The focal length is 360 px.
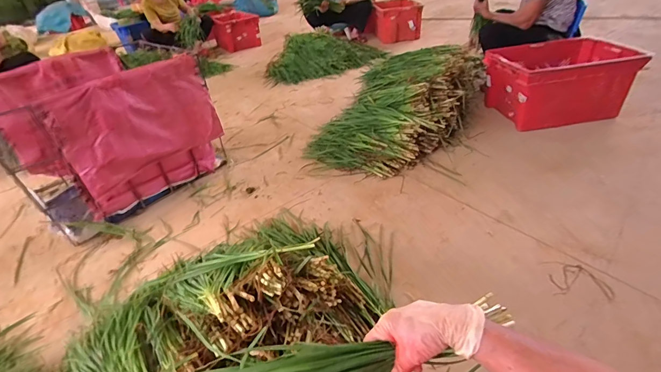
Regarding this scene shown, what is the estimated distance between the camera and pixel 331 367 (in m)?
0.45

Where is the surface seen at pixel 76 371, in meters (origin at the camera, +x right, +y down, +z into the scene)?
(-0.593, 0.433, 0.833)

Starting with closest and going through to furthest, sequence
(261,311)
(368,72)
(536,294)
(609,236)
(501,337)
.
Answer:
(501,337)
(261,311)
(536,294)
(609,236)
(368,72)

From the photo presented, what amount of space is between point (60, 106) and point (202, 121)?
0.52m

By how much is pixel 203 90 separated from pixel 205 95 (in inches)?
1.01

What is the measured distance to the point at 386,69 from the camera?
207.8 centimetres

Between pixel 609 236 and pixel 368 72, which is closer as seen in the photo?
pixel 609 236

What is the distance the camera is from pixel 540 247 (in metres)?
1.23

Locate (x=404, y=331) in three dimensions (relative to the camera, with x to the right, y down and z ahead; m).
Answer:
(0.097, 0.189, 0.464)

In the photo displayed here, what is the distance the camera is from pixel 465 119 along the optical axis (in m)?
1.86

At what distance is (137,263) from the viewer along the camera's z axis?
1270 millimetres

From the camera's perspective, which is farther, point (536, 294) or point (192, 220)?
point (192, 220)

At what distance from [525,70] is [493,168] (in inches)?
24.90

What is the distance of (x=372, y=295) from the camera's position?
105.2cm

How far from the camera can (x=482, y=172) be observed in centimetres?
156.8

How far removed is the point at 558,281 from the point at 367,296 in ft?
1.94

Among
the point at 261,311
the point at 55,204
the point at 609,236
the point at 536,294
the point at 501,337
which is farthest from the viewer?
the point at 55,204

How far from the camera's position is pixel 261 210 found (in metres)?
1.48

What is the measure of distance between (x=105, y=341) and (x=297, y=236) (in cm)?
62.0

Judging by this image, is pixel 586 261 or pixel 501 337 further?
pixel 586 261

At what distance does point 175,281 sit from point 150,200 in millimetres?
807

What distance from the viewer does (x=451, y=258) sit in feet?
3.85

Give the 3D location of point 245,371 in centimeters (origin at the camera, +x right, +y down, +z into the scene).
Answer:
(-10.5, 22.7, 43.8)
